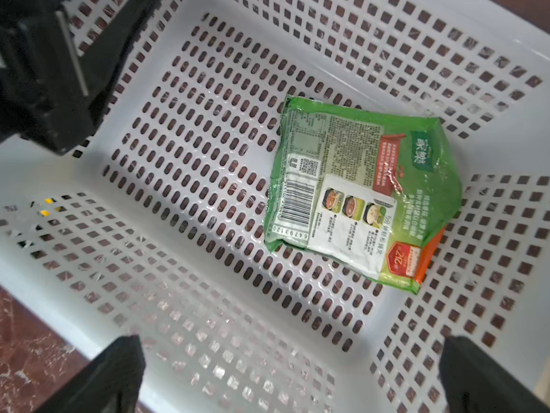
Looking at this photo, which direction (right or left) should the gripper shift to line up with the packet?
right
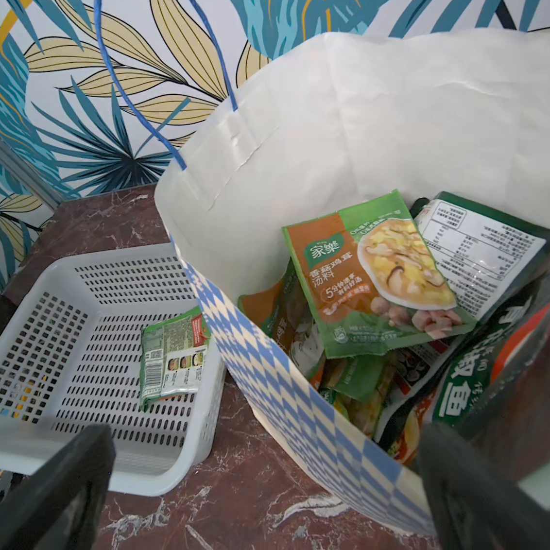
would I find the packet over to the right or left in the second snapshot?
right
